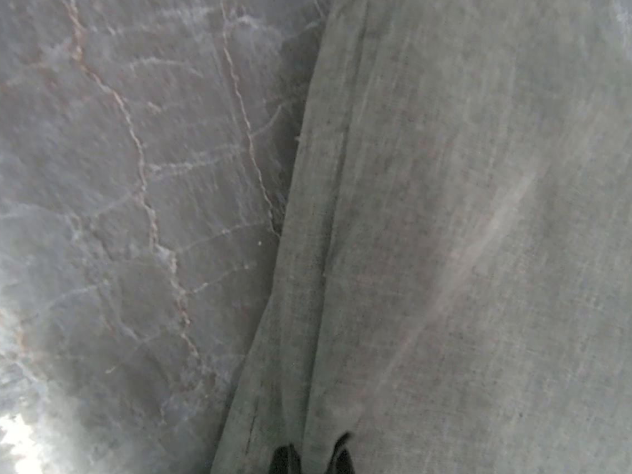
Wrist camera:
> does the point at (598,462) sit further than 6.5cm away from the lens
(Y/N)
Y
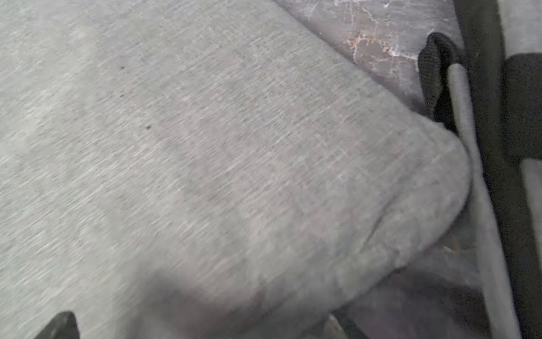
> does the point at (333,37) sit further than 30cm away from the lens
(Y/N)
N
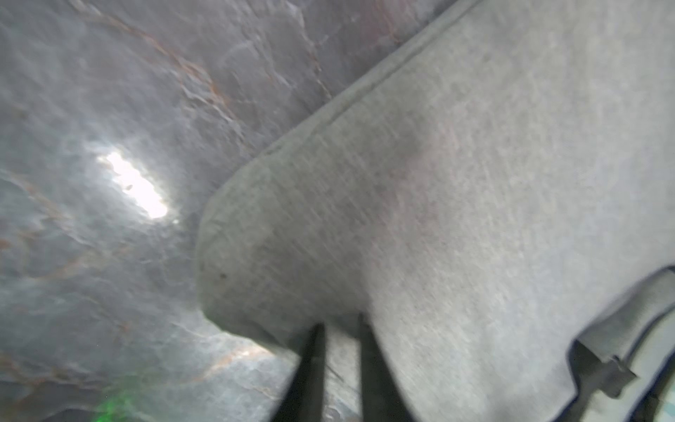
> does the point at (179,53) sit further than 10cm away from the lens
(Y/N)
N
